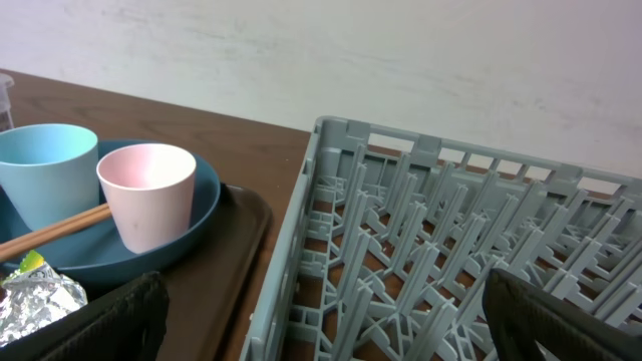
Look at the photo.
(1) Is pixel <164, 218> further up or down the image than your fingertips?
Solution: up
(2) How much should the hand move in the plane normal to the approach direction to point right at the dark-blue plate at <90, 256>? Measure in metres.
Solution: 0.201 metres left / 0.108 metres down
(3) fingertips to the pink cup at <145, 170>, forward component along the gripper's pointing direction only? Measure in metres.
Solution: approximately 0.205 metres
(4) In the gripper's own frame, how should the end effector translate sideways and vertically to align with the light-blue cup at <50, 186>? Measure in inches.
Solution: 8.4 inches left / 1.6 inches down
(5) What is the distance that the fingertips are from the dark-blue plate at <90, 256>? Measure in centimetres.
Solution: approximately 27.6 centimetres
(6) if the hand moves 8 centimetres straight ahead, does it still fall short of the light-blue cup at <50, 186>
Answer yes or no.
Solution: yes
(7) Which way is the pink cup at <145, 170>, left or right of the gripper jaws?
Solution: left
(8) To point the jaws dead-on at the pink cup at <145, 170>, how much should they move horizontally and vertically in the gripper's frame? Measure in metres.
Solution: 0.162 metres left / 0.048 metres down
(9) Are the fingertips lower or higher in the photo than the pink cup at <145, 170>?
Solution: lower
